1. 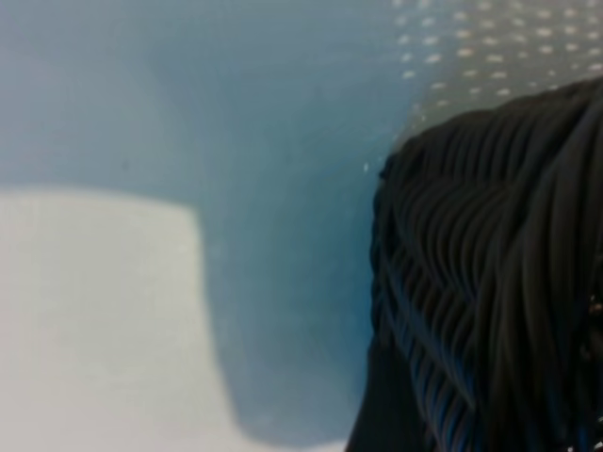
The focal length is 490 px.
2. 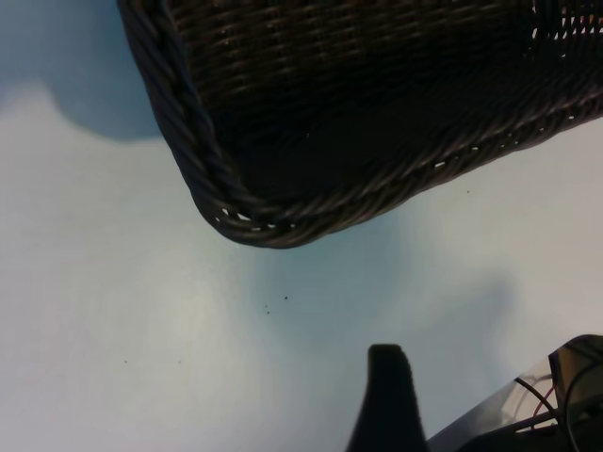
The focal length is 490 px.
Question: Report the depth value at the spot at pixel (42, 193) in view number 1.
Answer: ~0.090 m

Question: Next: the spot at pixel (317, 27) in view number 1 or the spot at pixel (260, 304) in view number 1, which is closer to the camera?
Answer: The spot at pixel (317, 27) in view number 1

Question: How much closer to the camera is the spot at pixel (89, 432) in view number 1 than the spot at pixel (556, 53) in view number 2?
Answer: 0.139 m

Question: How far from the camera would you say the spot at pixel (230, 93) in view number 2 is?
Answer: ~0.205 m

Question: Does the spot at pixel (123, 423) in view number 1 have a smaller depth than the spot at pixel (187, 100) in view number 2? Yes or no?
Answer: Yes

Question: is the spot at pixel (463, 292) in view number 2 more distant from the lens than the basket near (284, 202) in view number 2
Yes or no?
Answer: Yes

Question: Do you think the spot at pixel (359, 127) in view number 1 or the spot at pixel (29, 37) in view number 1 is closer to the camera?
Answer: The spot at pixel (29, 37) in view number 1

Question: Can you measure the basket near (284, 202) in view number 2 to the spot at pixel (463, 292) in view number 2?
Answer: ~0.178 m

